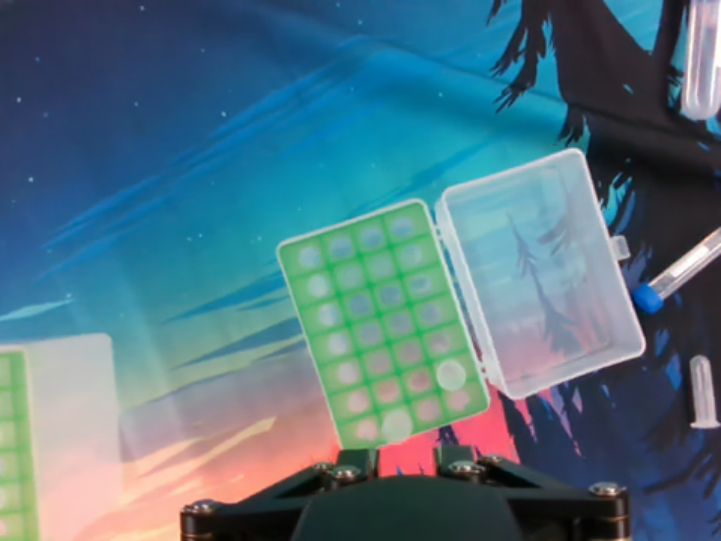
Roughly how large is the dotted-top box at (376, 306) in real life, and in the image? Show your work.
Physical span ≈ 12.1 cm
Edge pixels: (349, 222), (417, 432)
Span in pixels = √((417 - 349)² + (432 - 222)²) = 221 px
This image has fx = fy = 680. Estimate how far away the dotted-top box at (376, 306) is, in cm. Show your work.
Distance = focal length · physical span / span in pixels = 680 · 12.1 / 221 = 37.2 cm
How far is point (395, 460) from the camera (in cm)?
50.5
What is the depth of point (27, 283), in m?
0.495
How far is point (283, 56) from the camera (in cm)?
49.7
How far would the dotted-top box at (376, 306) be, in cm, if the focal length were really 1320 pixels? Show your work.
Distance = focal length · physical span / span in pixels = 1320 · 12.1 / 221 = 72.3 cm
